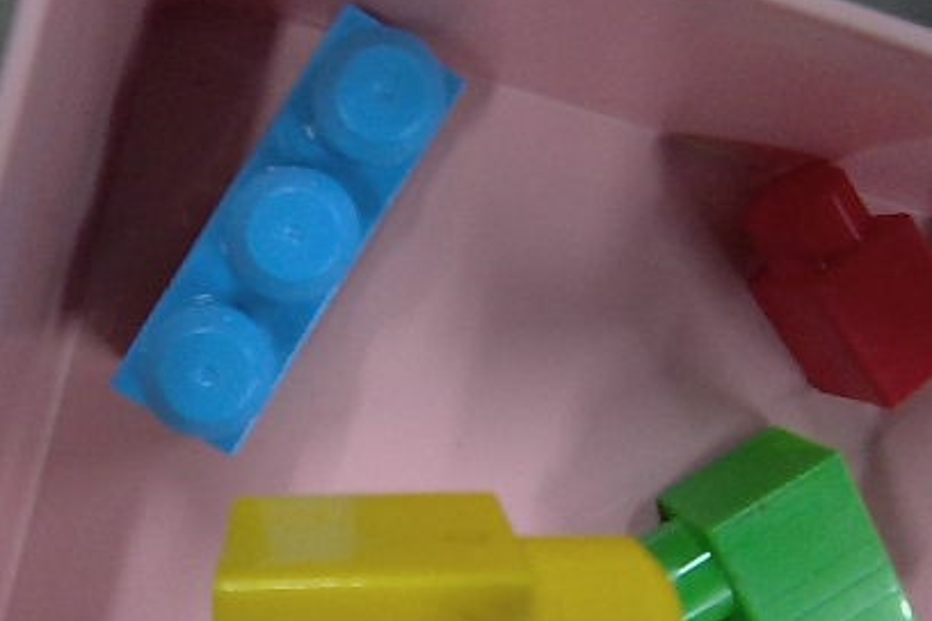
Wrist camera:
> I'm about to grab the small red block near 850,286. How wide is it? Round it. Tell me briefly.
Just about 0.04 m.
